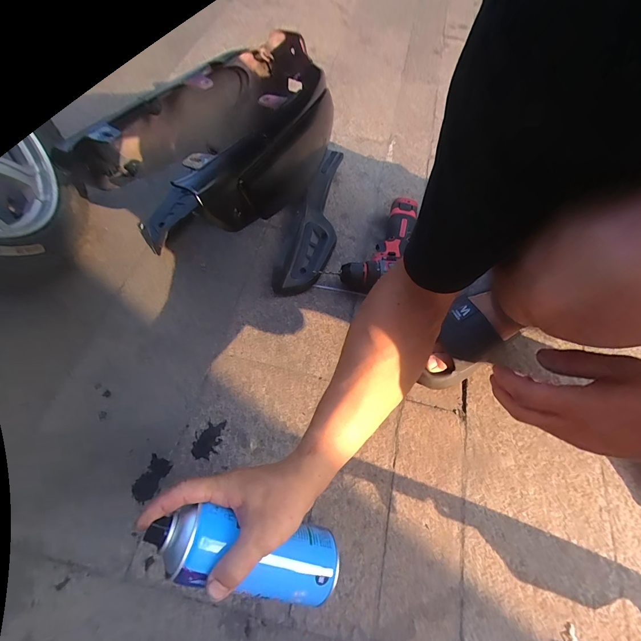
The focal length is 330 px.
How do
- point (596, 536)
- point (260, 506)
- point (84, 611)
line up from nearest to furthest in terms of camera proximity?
point (260, 506)
point (84, 611)
point (596, 536)

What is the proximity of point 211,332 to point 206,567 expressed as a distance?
335 millimetres

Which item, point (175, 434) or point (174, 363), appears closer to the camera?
point (175, 434)

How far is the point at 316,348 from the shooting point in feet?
1.749

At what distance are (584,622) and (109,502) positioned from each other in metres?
0.604

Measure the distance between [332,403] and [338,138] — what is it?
26.17 inches

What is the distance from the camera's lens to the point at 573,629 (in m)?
0.387

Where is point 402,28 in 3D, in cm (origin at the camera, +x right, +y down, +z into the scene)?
(26.1, -92.4, 103.0)

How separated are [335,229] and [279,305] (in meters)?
0.202

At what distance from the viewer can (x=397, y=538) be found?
42.2 cm

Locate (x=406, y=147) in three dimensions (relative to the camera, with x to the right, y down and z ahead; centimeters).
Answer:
(20.4, -40.9, 76.8)

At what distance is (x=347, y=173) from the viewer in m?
0.704

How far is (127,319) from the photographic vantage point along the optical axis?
0.535 m

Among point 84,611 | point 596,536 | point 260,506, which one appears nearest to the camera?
point 260,506

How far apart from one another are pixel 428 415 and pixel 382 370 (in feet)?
0.743

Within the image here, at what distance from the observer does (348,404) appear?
1.022 feet

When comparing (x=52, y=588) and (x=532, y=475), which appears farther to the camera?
(x=532, y=475)

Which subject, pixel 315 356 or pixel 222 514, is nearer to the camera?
pixel 222 514

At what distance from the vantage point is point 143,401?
47.5 centimetres

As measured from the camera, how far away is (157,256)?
22.59 inches

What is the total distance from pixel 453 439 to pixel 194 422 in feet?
1.246

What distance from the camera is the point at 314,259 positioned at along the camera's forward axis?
0.590 meters

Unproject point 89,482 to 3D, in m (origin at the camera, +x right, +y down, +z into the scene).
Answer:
(-0.300, 0.211, 0.422)
